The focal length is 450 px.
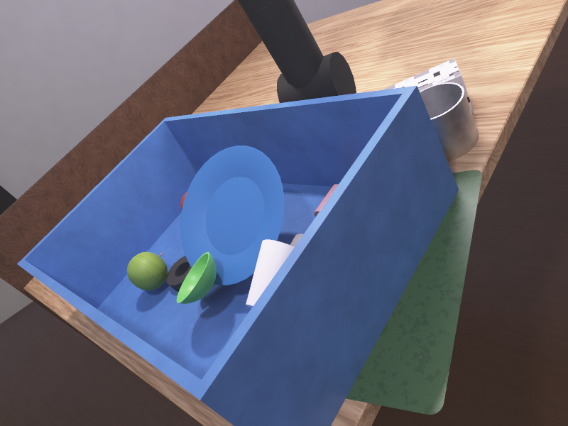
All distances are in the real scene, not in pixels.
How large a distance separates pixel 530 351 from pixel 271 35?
1091 mm

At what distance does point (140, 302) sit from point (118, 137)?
25.68 inches

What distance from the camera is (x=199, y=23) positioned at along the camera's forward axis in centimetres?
254.5

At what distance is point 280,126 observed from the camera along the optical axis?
71.1 centimetres

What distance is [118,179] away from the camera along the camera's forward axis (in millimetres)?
884

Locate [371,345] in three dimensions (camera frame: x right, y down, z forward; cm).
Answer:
(9.8, 14.8, 50.1)

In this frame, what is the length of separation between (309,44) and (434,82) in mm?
201

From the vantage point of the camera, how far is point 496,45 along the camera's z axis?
808mm

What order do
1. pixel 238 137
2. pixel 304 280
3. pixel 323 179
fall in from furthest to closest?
pixel 238 137 > pixel 323 179 > pixel 304 280

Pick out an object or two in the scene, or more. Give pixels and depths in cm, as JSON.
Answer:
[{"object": "bowl", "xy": [201, 283], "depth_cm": 60.9}, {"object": "plate", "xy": [232, 211], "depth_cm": 68.3}]

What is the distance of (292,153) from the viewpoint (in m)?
0.75

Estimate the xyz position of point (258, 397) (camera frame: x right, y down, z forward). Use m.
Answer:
(-0.023, 0.162, 0.392)

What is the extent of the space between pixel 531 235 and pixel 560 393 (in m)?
0.53

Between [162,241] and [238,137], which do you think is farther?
[162,241]

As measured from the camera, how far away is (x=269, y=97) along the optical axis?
1204mm

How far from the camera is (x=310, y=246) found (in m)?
0.42

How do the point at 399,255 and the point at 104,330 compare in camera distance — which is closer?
the point at 399,255

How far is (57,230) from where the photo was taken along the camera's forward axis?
0.82m
